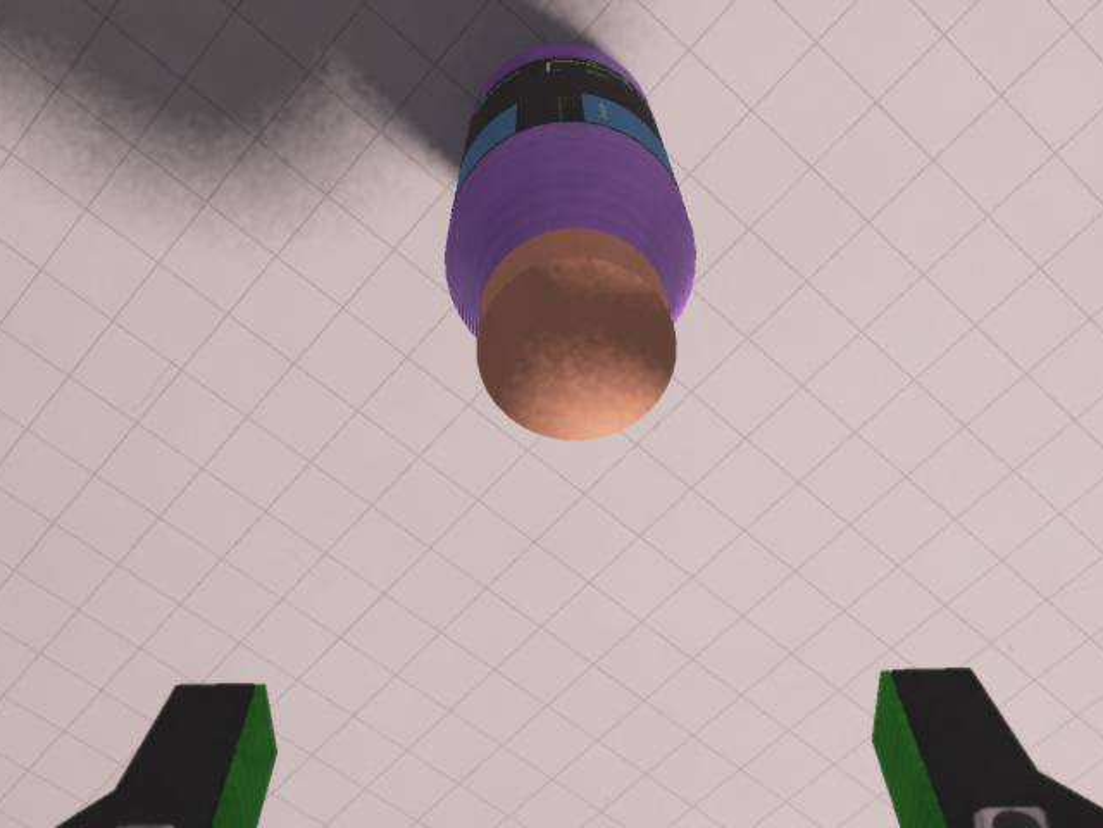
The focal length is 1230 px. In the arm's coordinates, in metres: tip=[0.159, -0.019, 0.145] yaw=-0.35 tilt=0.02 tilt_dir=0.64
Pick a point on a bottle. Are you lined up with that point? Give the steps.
Bottle: at (569, 244)
Spot straight below the gripper: (560, 380)
Error right in the image ≈ 0.002 m
Error up in the image ≈ 0.035 m
Image right, in the arm's axes = (cos(yaw), sin(yaw)) = (cos(-0.35), sin(-0.35)) = (0.939, -0.343)
Image up, in the arm's axes = (-sin(yaw), cos(yaw)) = (0.343, 0.939)
Move = error right × image right + error up × image up = 0.002 × (0.939, -0.343) + 0.035 × (0.343, 0.939) = (0.014, 0.032) m
Target = tip + move = (0.159, -0.019) + (0.014, 0.032) = (0.173, 0.013) m
Length of the move = √(0.014² + 0.032²) = 0.035 m
Lined up (within 0.02 m)? 0.035 ≥ 0.02, so no
